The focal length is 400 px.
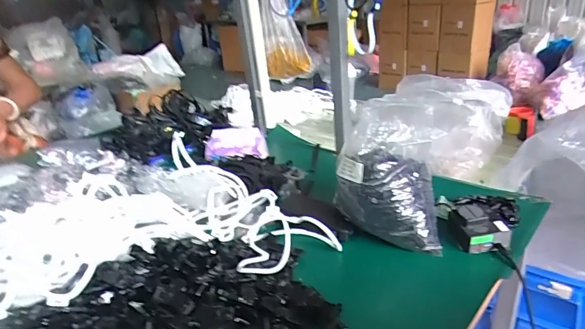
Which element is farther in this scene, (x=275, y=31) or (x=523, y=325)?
(x=275, y=31)

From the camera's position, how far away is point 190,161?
0.77 meters

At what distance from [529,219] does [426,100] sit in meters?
0.28

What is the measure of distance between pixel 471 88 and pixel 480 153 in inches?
7.17

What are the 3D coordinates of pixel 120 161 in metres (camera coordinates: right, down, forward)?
(-0.384, -0.006, 0.966)

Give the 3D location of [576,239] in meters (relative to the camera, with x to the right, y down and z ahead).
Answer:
(0.664, 0.174, 0.860)

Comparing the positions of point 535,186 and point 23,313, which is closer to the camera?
point 23,313

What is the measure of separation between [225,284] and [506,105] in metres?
0.95

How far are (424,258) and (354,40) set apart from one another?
0.54 m

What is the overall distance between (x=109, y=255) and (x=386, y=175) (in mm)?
420

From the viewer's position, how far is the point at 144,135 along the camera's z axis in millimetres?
1080

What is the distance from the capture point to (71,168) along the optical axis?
36.32 inches

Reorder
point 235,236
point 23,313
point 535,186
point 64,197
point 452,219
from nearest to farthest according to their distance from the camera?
point 23,313
point 452,219
point 235,236
point 64,197
point 535,186

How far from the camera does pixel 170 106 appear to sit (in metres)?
1.22

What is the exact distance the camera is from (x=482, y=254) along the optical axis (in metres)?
0.57

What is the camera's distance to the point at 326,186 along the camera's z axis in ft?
2.96

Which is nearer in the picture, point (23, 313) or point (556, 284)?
point (23, 313)

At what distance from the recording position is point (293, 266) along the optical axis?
60.2 centimetres

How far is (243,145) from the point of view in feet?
3.26

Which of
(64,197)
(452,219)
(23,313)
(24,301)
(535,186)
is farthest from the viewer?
(535,186)

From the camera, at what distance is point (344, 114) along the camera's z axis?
3.135 ft

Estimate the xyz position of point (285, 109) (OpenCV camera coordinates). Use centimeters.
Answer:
(-2.1, -22.9, 170.3)

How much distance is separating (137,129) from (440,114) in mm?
781
